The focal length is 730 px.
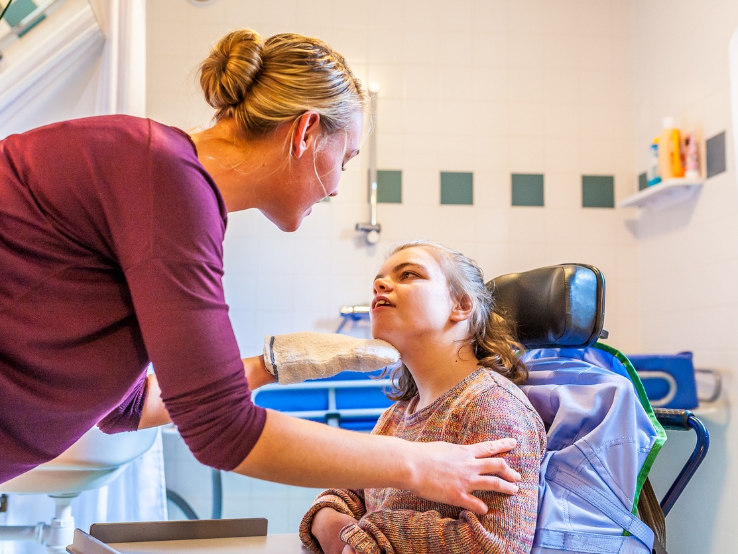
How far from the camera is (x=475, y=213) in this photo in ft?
11.3

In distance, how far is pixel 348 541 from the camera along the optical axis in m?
1.22

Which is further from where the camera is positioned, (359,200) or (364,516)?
(359,200)

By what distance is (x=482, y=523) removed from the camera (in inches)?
45.7

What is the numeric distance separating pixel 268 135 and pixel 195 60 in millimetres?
2534

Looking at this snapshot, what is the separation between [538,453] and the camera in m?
1.29

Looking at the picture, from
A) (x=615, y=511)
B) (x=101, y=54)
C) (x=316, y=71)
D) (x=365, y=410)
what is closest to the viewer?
(x=316, y=71)

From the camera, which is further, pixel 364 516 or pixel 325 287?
pixel 325 287

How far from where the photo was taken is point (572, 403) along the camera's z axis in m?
1.40

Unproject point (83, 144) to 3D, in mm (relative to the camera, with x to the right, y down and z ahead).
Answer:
(-346, -161, 884)

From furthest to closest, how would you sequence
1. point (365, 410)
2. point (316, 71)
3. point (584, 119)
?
point (584, 119) > point (365, 410) > point (316, 71)

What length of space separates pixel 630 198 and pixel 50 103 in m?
2.42

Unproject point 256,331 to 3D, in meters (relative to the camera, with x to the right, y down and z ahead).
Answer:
(-0.50, 0.24, 3.28)

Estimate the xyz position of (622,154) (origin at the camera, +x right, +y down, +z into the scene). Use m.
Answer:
(1.22, -0.59, 3.55)

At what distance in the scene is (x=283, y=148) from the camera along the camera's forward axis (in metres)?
1.08

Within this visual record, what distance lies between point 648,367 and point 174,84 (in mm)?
2362

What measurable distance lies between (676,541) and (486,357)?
1969mm

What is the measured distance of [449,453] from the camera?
106cm

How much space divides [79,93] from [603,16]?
8.27 ft

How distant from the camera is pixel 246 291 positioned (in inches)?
130

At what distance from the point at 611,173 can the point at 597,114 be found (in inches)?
11.7

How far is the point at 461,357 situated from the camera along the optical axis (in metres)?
1.59

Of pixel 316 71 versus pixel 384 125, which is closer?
pixel 316 71
